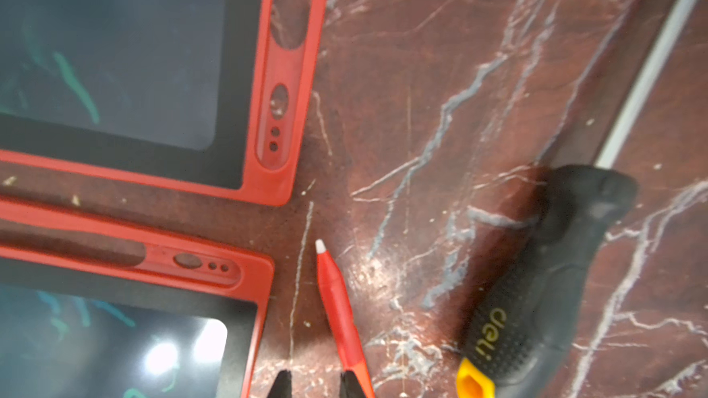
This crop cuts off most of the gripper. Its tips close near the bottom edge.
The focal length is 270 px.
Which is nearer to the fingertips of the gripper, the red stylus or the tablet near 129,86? red stylus
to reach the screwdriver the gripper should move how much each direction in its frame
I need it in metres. right: 0.065; up: 0.022; forward: 0.001
